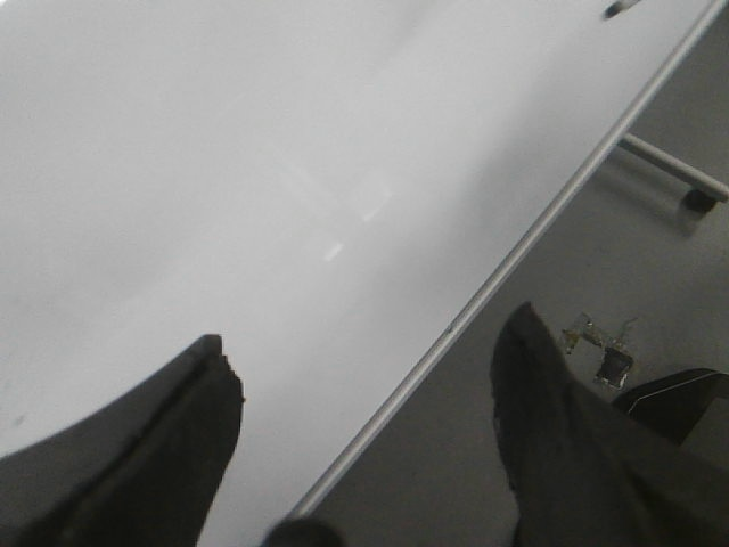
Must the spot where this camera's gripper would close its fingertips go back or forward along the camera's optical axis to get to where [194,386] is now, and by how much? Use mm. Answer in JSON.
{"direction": "back", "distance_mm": 26}

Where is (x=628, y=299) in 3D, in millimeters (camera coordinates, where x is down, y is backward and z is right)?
(91, -1062, 493)

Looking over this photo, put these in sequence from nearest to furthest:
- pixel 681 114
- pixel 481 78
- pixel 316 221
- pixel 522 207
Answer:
1. pixel 316 221
2. pixel 481 78
3. pixel 522 207
4. pixel 681 114

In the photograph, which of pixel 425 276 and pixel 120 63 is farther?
pixel 425 276

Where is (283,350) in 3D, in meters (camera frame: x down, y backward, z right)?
(0.067, -0.379, -0.055)

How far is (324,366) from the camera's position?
1.316 feet

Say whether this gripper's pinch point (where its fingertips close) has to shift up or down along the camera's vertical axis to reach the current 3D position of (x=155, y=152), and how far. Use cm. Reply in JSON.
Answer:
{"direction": "up", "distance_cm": 8.5}

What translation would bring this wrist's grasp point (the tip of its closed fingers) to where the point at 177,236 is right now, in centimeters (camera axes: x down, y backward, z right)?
(-4.1, -20.3, -10.6)

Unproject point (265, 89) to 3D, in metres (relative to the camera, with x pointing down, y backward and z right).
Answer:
(-0.092, -0.323, -0.057)

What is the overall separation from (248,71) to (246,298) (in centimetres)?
13.6

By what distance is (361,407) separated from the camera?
1.412ft

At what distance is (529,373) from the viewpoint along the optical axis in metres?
0.097

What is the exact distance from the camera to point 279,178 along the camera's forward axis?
0.343 m

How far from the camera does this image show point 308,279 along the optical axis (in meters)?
0.374

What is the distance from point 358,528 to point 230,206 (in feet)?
2.705

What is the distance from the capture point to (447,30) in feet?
1.241

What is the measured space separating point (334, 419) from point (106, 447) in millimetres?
364

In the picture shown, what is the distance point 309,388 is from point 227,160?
172 millimetres

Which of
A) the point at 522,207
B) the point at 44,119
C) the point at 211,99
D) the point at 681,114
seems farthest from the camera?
the point at 681,114

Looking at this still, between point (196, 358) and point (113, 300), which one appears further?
point (113, 300)

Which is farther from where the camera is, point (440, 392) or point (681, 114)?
point (681, 114)

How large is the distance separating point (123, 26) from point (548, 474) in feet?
0.905

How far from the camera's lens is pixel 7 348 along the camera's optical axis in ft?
0.944

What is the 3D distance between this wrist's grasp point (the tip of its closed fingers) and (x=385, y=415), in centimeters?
33.7

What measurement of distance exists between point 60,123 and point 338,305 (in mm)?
203

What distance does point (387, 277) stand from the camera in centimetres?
41.1

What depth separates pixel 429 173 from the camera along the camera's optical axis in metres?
0.405
